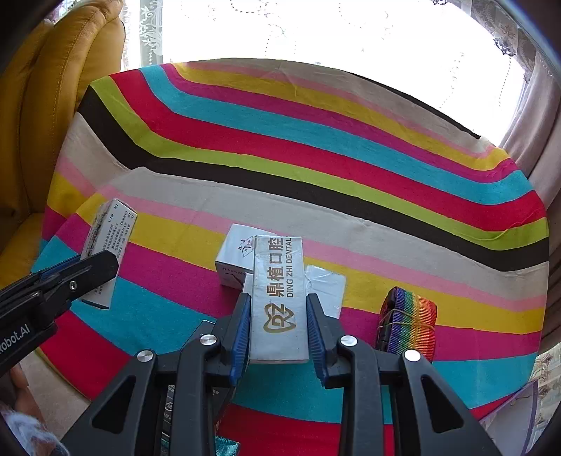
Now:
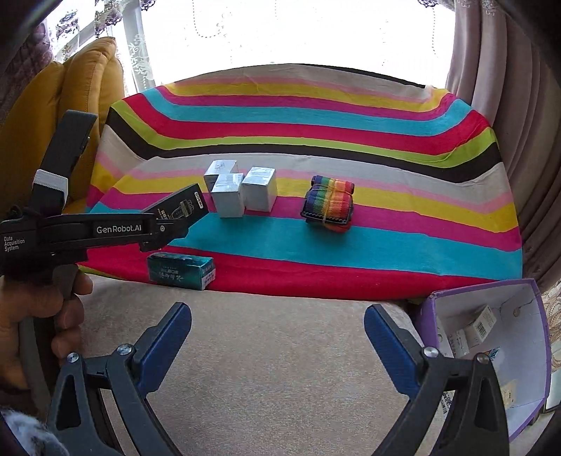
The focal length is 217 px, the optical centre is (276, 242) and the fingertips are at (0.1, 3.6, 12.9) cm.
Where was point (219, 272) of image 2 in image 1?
[244, 440]
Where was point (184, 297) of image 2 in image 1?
out of view
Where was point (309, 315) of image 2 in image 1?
out of view
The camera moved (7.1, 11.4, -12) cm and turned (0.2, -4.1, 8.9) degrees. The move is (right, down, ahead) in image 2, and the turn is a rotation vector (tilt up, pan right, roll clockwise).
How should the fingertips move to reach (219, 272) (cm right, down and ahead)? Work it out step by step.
In image 1: (244, 440)
Lens distortion: too large to triangulate
Depth ~ 22.8 cm
Right of the camera ~ -6.2 cm
Down from the camera ~ 3.2 cm
Offset = (right, down, depth) - fingertips = (-6.2, 3.2, 22.8) - (0.1, 3.6, 12.9) = (-6.3, -0.4, 9.9) cm
Between the fingers? no
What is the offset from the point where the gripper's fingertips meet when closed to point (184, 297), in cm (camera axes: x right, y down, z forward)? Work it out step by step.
In image 1: out of view, so can't triangulate
Depth ~ 17.3 cm
Right of the camera ~ -8.0 cm
Down from the camera ~ 4.8 cm
Offset = (right, down, depth) - fingertips = (-8.0, 4.8, 17.3) - (0.1, 3.6, 12.9) = (-8.1, 1.2, 4.4) cm
Between the fingers? no
